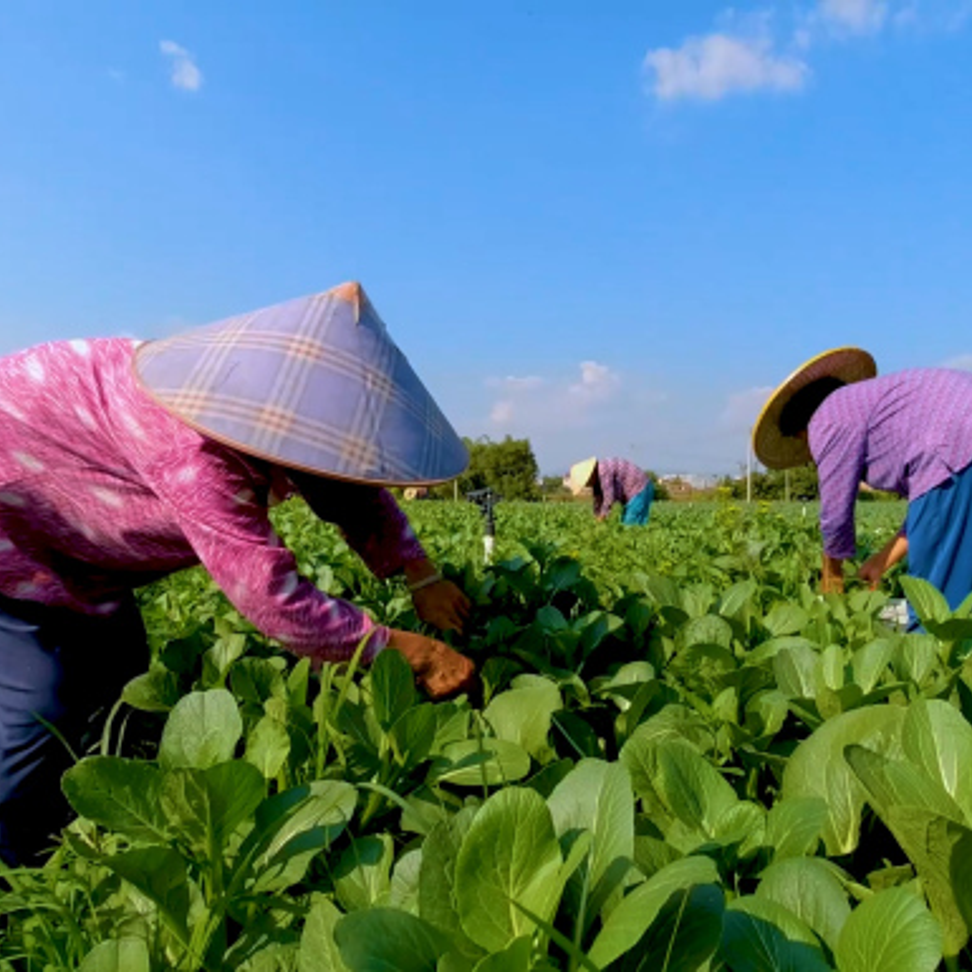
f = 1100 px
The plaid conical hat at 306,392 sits 1.3 m from the camera.
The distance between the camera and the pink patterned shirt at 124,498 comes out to 1.4 m.
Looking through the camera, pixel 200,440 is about 1.3 m away.
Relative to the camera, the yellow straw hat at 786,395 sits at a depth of 2.7 m.
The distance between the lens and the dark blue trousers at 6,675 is 1.5 m.
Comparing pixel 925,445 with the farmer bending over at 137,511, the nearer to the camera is the farmer bending over at 137,511.
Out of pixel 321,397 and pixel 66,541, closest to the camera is pixel 321,397.
